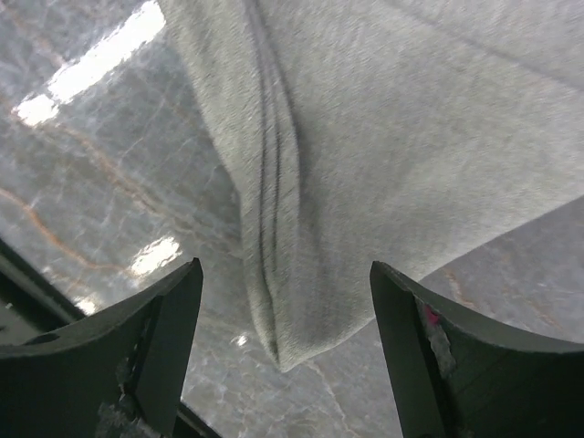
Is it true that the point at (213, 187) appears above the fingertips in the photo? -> Yes.
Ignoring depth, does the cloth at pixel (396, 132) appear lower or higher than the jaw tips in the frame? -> In the frame, the cloth at pixel (396, 132) appears higher than the jaw tips.
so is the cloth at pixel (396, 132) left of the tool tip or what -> no
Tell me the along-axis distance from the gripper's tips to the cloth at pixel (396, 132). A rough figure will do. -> The cloth at pixel (396, 132): 6cm.
